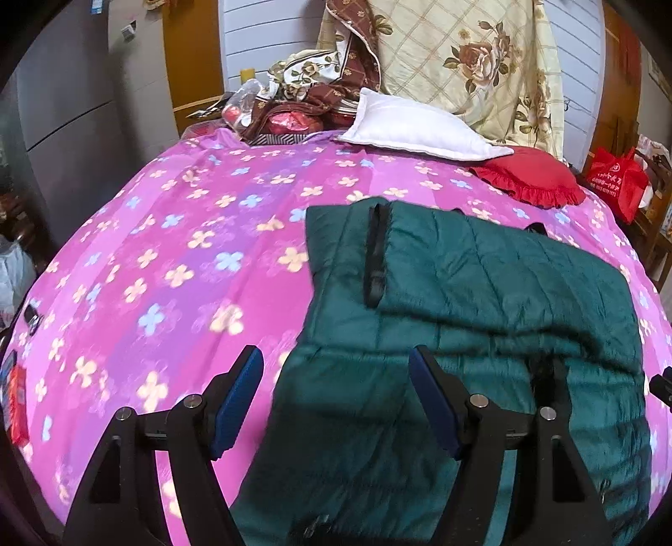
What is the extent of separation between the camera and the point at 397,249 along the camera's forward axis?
197mm

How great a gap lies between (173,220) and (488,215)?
0.550 metres

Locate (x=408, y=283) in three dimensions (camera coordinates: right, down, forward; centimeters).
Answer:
(5.2, 0.1, 18.1)

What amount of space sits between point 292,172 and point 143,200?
33.7 centimetres

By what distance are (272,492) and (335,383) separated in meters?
0.091

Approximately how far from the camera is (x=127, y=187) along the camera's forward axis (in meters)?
0.470

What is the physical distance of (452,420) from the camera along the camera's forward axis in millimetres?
63

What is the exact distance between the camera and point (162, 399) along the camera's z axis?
18.0 cm

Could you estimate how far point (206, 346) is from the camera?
0.221m

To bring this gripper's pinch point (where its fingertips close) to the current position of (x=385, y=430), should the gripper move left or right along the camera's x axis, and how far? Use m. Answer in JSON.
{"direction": "right", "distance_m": 0.033}

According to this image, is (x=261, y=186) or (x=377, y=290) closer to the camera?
(x=377, y=290)

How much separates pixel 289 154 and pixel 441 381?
1.989ft

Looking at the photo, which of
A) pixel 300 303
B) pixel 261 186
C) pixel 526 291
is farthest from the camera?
pixel 261 186

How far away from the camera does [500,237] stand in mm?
227

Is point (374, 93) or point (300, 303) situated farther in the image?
point (374, 93)

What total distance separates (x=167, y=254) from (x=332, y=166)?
1.161 feet

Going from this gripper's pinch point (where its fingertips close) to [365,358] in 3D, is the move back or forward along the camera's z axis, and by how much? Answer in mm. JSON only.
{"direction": "forward", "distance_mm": 56}

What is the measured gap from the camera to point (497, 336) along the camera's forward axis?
0.171 metres

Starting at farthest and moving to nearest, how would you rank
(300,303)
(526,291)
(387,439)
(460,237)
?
(300,303) → (460,237) → (526,291) → (387,439)

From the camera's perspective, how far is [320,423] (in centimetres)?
15.3

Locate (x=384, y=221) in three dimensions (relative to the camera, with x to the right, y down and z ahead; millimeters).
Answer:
(41, -51, 213)

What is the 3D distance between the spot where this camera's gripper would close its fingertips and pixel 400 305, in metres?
0.070

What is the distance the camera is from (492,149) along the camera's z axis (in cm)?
48.9

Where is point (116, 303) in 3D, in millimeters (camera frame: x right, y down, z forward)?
(-296, 29, 252)

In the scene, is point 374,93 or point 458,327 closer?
point 458,327

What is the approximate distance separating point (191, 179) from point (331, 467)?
0.573 meters

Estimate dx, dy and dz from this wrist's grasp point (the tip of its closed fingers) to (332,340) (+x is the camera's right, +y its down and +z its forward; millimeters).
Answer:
(-2, 9, 58)
